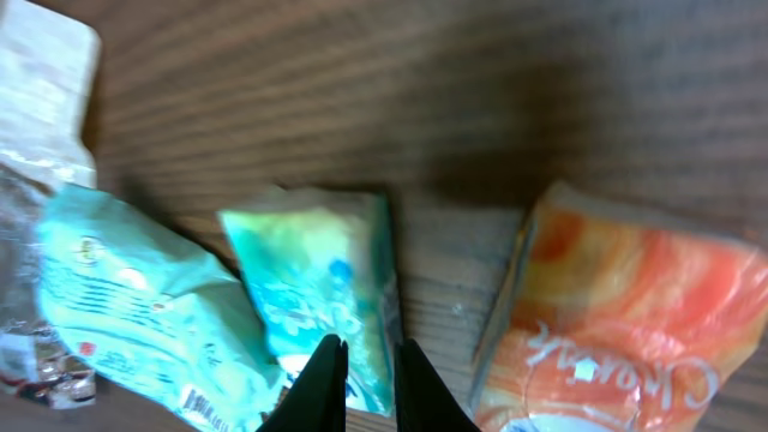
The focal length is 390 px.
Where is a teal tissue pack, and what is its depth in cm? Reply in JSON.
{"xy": [148, 310], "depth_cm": 15.5}
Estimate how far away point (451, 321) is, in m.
0.137
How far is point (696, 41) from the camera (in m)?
0.090
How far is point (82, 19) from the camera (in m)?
0.159
